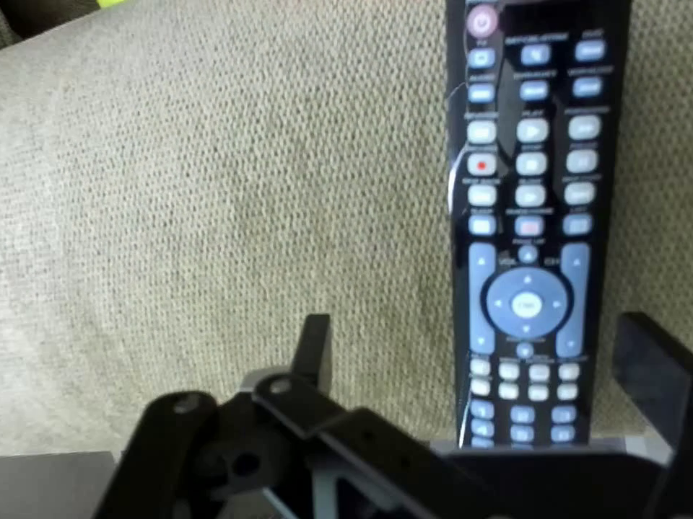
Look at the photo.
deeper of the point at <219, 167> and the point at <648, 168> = the point at <219, 167>
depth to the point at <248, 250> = 0.225 m
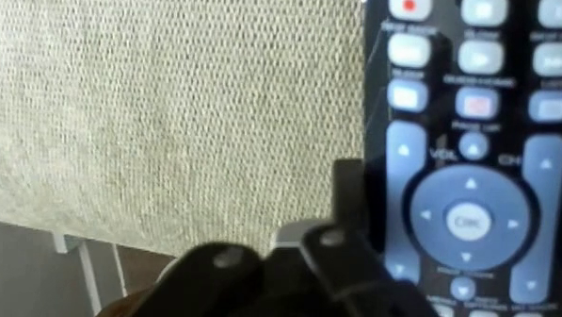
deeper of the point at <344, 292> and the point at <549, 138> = the point at <549, 138>
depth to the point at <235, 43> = 0.302 m
